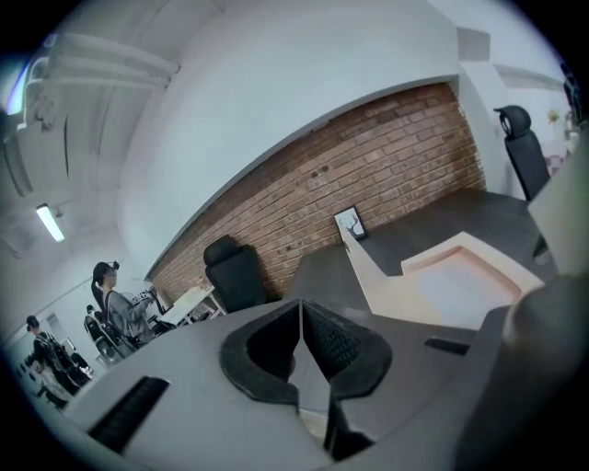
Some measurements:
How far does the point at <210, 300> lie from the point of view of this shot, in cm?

128.8 cm.

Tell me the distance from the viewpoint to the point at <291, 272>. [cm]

103.4 cm.

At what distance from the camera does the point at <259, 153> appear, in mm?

663 mm.

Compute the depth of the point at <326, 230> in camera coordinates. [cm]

85.7 cm.

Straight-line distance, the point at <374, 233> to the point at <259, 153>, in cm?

76.0 cm.

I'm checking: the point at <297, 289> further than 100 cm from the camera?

No.

